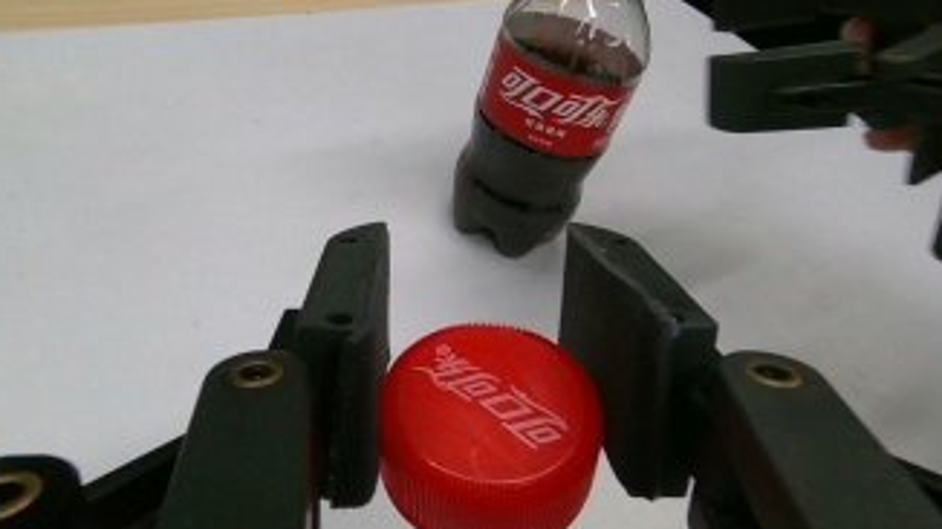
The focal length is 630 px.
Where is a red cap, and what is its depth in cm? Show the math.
Position in the image: (489, 403)
Edges: (382, 440), (599, 440)
Apparent size = 599 - 382 = 217 px
Actual size ≈ 2.9 cm
Depth = focal length · actual size / apparent size = 630 · 2.9 / 217 = 8.4 cm
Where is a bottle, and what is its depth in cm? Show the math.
Position in the image: (570, 47)
Edges: (495, 48), (622, 109)
Apparent size = √((622 - 495)² + (109 - 48)²) = 141 px
Actual size ≈ 5.6 cm
Depth = focal length · actual size / apparent size = 630 · 5.6 / 141 = 25.0 cm
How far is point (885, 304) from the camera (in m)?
0.354
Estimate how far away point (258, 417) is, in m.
0.064
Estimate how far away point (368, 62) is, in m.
0.403
